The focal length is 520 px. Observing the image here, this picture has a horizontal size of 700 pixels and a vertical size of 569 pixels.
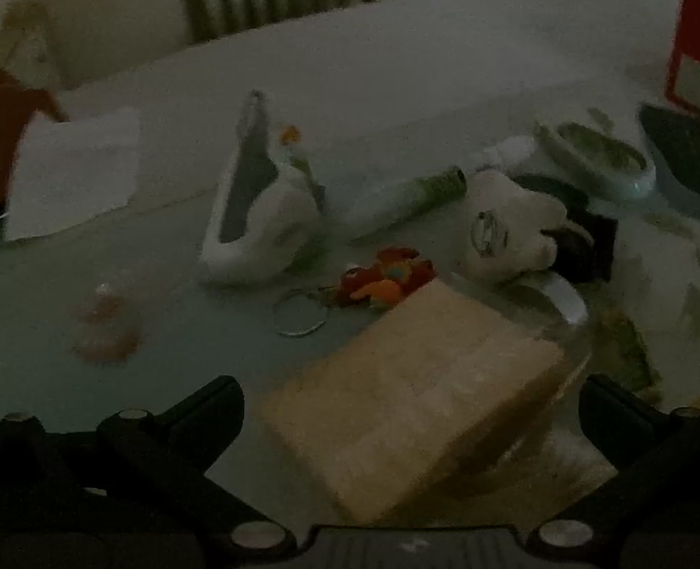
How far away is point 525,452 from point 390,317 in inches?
2.97

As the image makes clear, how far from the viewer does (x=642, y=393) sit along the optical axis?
188 mm

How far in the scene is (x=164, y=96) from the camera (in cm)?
46.1

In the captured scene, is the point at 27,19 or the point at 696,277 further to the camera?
the point at 27,19

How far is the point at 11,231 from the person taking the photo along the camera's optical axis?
0.328 meters

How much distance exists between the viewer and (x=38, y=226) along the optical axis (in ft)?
1.101

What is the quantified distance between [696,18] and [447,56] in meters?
0.228

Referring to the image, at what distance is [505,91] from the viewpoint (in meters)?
0.385

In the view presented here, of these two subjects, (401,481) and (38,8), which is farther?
(38,8)

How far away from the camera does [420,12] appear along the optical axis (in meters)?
0.534

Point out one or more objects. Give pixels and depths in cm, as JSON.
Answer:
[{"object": "desk", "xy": [454, 55], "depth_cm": 44.3}, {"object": "tan box", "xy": [418, 405], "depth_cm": 17.1}]

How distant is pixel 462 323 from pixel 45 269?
0.896 feet

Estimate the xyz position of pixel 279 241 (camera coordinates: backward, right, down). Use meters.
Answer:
(-0.253, -0.034, -0.021)

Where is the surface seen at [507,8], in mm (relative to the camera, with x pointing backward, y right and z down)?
(-529, 177, -321)

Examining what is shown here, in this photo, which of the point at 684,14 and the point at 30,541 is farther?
the point at 684,14

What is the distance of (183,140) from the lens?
1.291 ft

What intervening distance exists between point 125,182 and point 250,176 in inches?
6.86

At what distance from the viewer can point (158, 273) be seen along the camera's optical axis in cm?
29.1
